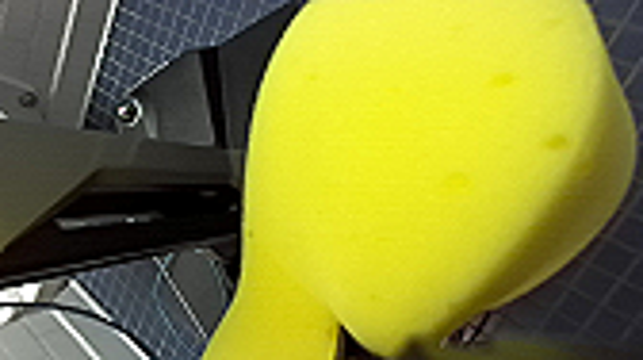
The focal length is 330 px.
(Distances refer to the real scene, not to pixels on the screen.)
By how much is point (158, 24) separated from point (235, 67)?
57.9 centimetres

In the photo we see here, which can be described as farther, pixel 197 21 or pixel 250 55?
pixel 197 21

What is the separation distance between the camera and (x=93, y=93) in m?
1.109

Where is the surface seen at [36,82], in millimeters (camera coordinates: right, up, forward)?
(-823, 300, 988)

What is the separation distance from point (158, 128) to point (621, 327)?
883 mm

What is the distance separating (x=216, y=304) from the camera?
509 mm

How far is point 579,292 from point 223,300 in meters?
0.625

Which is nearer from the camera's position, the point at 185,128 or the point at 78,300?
the point at 185,128

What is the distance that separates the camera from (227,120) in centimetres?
56.5

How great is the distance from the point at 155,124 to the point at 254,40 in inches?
9.05

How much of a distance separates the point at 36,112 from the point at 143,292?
0.633 metres

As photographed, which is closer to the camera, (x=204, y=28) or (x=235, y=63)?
(x=235, y=63)

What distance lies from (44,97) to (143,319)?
756 mm

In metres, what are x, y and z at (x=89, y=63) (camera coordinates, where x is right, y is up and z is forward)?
(-0.722, 0.389, 1.078)

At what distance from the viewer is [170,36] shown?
3.156 feet

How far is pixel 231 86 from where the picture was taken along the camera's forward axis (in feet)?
1.882

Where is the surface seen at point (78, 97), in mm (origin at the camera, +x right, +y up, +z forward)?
(-776, 283, 1102)

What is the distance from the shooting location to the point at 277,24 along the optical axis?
54.2 cm

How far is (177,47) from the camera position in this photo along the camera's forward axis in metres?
0.950

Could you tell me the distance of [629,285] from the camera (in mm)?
571

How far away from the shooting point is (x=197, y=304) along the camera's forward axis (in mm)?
527
